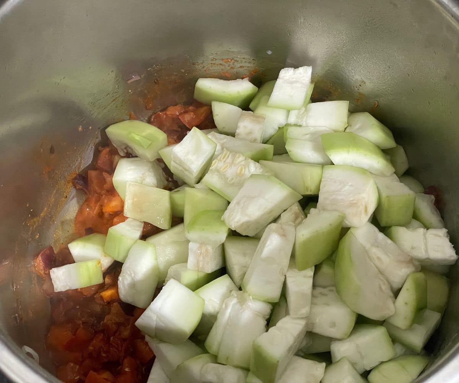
Question: Please tell me the depth of the chopped bottle gourd piece @ <361, 281> as seen from the camera.
Answer: 25.7 cm

